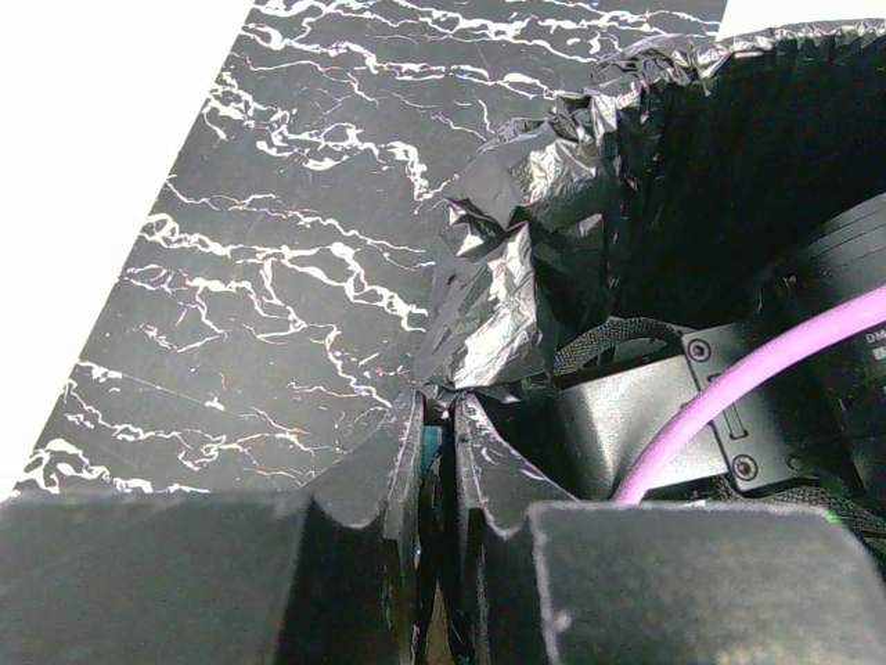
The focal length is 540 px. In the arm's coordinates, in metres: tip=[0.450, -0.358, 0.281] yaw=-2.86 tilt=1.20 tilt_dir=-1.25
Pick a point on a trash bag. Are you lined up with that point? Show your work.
Trash bag: at (699, 155)
Going straight down, the gripper lands at: (438, 407)
Gap right in the image ≈ 0.086 m
Gap up in the image ≈ 0.085 m
Image right, in the arm's axes = (cos(yaw), sin(yaw)) = (cos(-2.86), sin(-2.86)) = (-0.961, -0.278)
Image up, in the arm's axes = (-sin(yaw), cos(yaw)) = (0.278, -0.961)
Move = gap right · image right + gap up · image up = 0.086 · (-0.961, -0.278) + 0.085 · (0.278, -0.961) = (-0.059, -0.106) m
Goal = tip + move = (0.450, -0.358) + (-0.059, -0.106) = (0.391, -0.464) m
Distance to move = √((-0.059)² + (-0.106)²) = 0.121 m
Lined up (within 0.02 m)? 0.121 ≥ 0.02, so no
